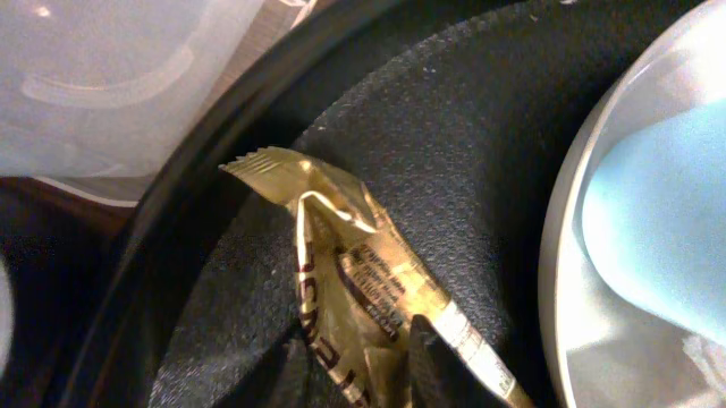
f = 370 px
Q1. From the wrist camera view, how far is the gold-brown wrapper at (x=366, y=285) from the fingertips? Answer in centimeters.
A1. Roughly 1.7 cm.

